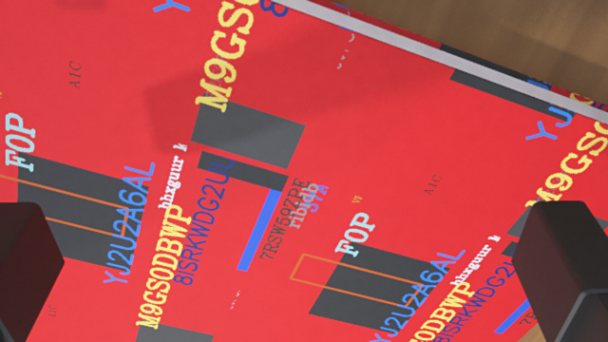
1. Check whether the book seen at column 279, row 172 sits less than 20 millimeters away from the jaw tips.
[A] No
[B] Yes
[A]
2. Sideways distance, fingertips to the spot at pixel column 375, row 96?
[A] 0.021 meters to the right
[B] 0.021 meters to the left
[A]
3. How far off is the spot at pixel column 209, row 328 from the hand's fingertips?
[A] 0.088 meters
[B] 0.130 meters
[A]
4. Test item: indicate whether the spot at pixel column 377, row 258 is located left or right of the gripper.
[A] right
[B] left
[A]
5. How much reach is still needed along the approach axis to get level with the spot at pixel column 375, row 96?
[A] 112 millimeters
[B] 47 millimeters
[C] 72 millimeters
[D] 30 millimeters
[D]
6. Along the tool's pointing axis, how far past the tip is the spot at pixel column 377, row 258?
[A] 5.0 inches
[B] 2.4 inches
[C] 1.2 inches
[C]
